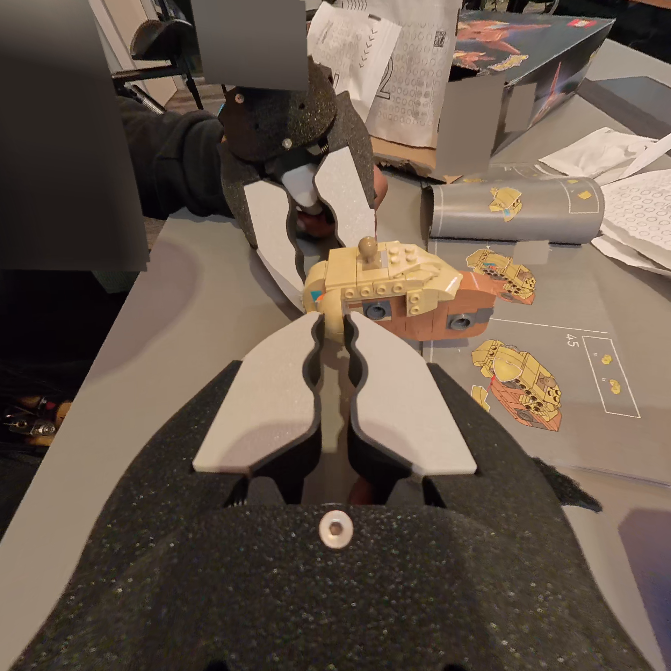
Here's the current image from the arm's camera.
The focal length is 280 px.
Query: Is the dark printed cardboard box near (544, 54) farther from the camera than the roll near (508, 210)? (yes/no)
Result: yes
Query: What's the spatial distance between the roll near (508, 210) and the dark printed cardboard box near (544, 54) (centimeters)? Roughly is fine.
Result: 24 cm
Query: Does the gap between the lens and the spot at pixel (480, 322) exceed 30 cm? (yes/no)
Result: no
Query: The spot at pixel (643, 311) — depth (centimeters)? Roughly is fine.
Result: 20 cm
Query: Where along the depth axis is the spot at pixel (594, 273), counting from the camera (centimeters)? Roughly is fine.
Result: 23 cm
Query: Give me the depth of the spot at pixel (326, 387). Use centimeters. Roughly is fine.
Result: 19 cm
